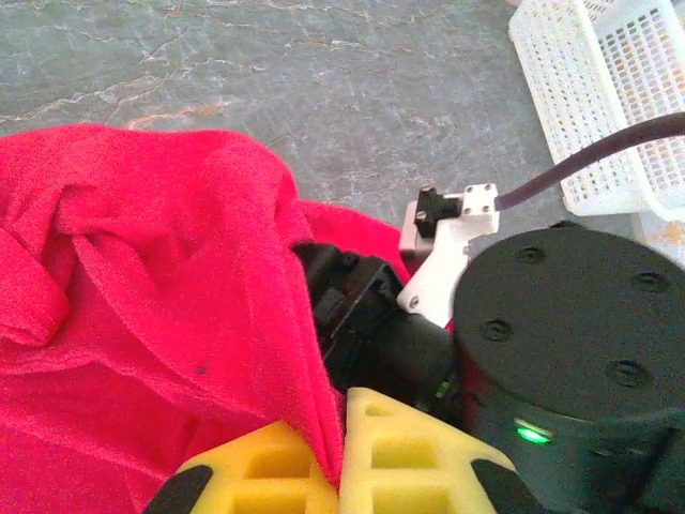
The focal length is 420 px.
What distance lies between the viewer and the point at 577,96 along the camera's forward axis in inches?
18.52

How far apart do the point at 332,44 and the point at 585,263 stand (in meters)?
0.365

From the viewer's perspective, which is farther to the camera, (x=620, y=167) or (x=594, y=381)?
(x=620, y=167)

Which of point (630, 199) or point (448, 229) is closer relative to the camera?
point (448, 229)

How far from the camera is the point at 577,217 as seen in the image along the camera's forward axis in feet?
1.755

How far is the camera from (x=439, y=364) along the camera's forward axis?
0.161 meters

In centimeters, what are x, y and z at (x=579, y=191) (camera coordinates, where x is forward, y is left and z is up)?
(49.7, -28.8, 8.0)

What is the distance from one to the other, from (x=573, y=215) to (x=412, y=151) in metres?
0.255

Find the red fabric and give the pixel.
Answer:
(161,300)

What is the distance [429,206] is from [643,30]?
62.1 cm

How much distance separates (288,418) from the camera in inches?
3.08

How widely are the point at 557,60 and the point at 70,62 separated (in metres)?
0.493

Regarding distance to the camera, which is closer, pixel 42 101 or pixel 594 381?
pixel 594 381

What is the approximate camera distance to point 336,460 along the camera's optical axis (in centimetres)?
6.5

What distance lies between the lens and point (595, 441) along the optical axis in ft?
0.279

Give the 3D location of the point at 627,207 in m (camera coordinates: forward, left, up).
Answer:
(0.449, -0.313, 0.055)

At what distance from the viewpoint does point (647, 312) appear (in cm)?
9.3

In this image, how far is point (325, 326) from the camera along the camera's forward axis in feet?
0.549
